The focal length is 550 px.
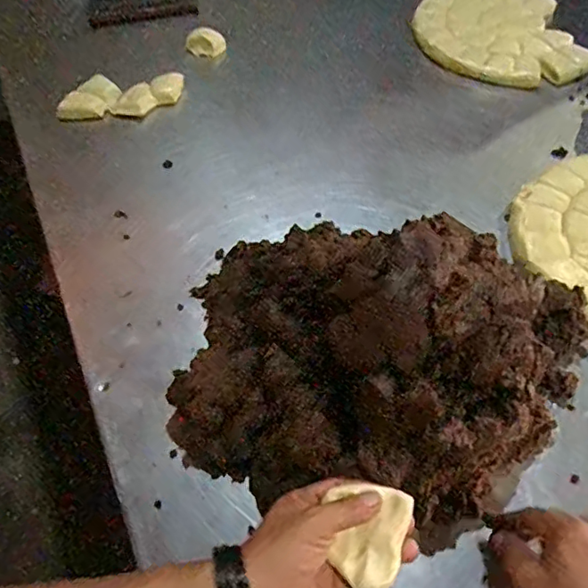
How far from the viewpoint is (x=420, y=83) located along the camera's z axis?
2.673ft

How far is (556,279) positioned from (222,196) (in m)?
0.43

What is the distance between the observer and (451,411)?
17.33 inches

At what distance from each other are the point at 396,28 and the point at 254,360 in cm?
68.5

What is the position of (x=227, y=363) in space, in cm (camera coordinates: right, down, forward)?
(-6.4, 6.8, 53.6)

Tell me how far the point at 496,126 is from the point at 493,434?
1.679 ft

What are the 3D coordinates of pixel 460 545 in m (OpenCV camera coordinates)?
(0.144, 0.219, 0.481)

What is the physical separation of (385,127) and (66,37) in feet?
1.57

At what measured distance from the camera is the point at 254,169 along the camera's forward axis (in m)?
0.76

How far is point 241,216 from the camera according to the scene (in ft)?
2.39

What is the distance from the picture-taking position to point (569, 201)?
0.70m

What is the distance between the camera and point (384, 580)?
14.71 inches

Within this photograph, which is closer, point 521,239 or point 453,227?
point 453,227

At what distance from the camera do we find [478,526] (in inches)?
19.13

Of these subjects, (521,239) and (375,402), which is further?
(521,239)

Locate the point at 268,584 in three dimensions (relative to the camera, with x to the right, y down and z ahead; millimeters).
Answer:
(-16, 180, 343)

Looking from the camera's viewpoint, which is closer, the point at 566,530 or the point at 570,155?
the point at 566,530

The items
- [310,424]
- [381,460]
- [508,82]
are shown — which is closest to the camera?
[381,460]

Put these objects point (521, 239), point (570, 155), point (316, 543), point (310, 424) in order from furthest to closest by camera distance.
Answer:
point (570, 155) → point (521, 239) → point (310, 424) → point (316, 543)

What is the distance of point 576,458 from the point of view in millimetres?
525

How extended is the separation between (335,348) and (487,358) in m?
0.13

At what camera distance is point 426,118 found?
0.79m

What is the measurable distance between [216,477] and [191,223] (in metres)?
0.34
